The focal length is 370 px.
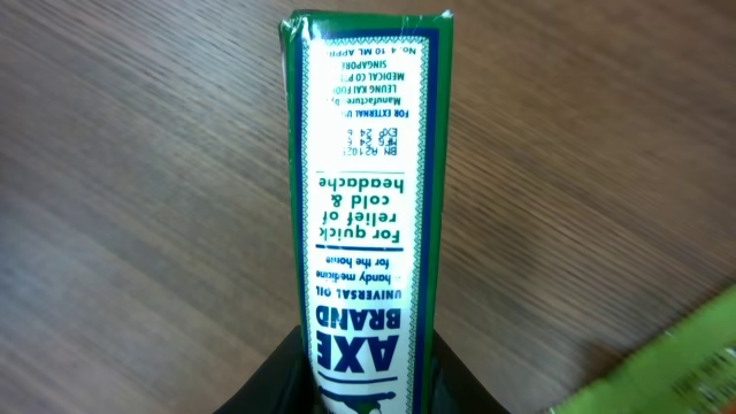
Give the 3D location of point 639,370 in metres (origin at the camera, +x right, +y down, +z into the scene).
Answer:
(0.112, 0.067, 0.150)

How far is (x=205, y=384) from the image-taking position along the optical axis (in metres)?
0.17

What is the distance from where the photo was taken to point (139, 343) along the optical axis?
0.17 metres

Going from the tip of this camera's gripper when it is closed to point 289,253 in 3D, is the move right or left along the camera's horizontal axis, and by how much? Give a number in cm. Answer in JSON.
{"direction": "left", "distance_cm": 3.4}

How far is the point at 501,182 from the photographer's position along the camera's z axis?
164 millimetres

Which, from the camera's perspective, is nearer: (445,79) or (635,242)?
(445,79)

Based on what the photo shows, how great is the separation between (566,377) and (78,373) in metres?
0.22

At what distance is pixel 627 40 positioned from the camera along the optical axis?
0.530 ft

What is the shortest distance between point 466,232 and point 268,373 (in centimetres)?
11.7

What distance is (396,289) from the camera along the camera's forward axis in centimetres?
6.8

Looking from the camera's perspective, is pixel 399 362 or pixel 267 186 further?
pixel 267 186

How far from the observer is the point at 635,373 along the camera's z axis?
5.92 inches

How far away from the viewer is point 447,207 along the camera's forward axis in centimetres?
16.5

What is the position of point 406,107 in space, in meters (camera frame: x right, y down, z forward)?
(0.007, -0.017, 0.064)

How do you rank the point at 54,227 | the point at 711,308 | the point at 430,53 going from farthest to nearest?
the point at 54,227, the point at 711,308, the point at 430,53

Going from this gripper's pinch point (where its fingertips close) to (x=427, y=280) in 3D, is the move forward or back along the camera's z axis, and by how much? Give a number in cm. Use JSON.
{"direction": "back", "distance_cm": 2.6}

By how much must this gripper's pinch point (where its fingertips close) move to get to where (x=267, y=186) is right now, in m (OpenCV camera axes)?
(-0.044, -0.043, 0.077)

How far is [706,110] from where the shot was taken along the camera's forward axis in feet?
0.52

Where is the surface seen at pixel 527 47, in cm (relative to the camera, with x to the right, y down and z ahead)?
(7.2, -7.0, 16.5)

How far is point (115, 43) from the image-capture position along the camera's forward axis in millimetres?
180

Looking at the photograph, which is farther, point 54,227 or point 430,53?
point 54,227

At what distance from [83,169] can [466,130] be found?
182mm

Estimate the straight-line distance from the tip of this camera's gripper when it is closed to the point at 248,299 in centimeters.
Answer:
9.3

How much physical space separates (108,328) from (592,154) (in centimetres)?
23.5

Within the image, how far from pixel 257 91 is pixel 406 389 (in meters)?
0.15

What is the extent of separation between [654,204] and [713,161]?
0.098 feet

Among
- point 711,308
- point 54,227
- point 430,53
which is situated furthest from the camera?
point 54,227
